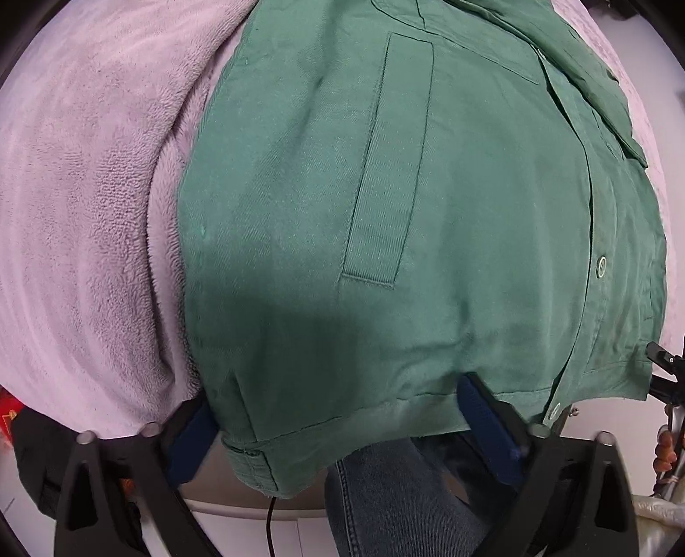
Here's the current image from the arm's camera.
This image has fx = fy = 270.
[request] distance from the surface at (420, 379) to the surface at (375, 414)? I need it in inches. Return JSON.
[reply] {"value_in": 1.0}
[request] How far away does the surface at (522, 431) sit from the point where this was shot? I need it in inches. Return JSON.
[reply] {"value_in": 2.3}
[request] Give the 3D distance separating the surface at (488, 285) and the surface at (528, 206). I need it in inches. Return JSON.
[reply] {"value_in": 1.9}
